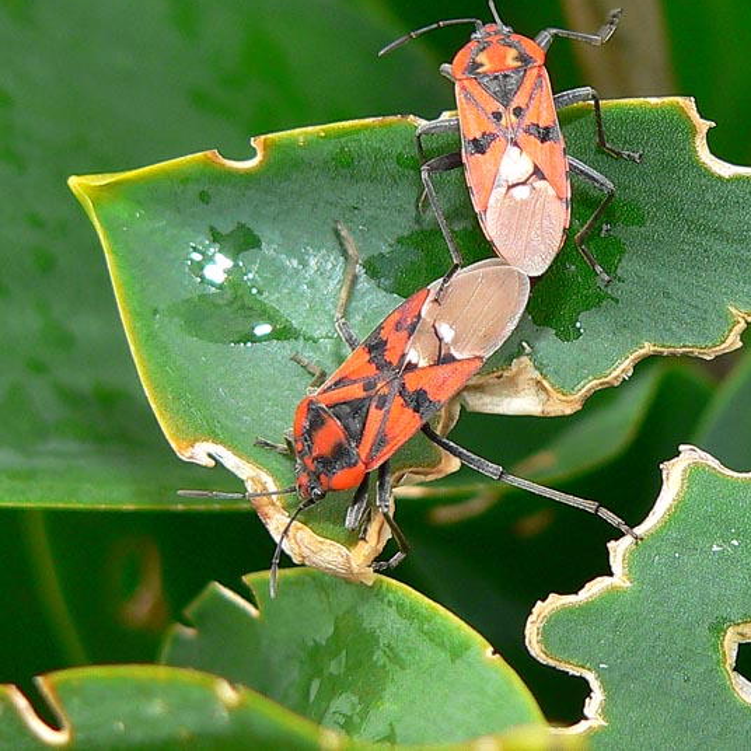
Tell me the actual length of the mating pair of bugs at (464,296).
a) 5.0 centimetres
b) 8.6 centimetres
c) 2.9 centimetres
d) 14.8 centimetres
c
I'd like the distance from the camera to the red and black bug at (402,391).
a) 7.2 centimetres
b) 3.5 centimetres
a
